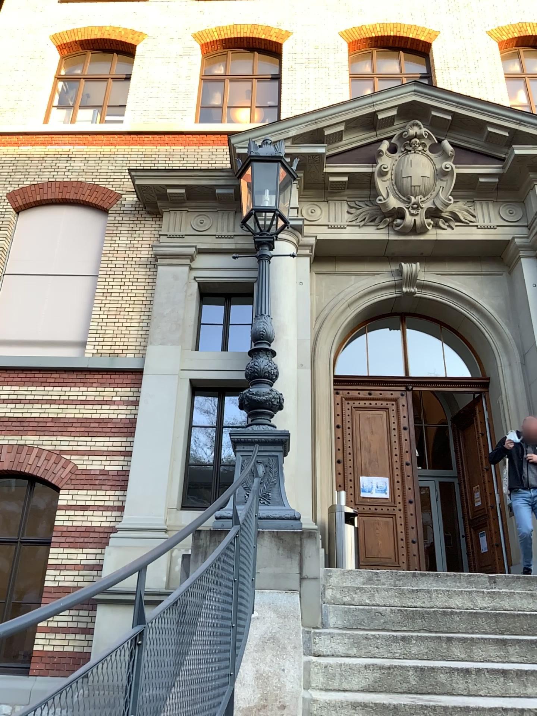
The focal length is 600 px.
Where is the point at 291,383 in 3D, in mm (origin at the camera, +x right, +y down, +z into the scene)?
(195, 271, 4945)

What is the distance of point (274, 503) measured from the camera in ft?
14.4

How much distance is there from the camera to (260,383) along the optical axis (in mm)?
4766

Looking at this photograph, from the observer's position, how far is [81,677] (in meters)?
1.53

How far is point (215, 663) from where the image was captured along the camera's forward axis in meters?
2.35

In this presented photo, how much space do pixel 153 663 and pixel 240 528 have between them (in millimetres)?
1044

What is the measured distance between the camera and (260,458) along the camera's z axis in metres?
4.44

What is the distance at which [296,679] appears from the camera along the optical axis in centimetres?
301

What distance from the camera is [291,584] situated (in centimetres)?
390

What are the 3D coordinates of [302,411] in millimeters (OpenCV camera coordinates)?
(283, 495, 4859)

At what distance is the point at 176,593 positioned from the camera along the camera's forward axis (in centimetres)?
208

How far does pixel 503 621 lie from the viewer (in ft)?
12.4

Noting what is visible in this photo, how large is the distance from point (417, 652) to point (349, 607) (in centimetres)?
63

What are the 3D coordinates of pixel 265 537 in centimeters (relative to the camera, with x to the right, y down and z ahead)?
(-1, 126, 402)
